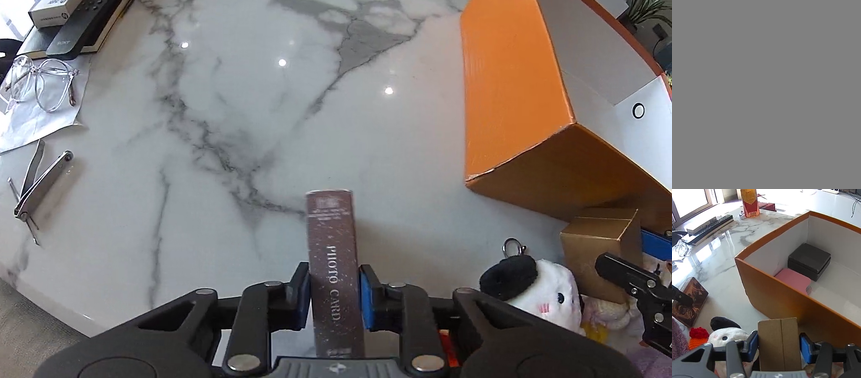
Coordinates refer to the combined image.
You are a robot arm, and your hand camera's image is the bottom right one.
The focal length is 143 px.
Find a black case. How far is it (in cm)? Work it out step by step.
Position in the image: (809, 260)
Edges: (792, 252), (825, 269)
Apparent size = √((825 - 792)² + (269 - 252)²) = 37 px
Real size ≈ 8.2 cm
Depth = focal length × real size / apparent size = 143 × 8.2 / 37 = 31.7 cm
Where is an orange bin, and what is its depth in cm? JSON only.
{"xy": [820, 310], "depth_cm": 13.9}
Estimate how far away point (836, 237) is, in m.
0.277
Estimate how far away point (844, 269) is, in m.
0.318
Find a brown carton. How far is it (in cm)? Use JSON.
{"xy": [779, 342], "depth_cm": 12.9}
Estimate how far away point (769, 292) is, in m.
0.183
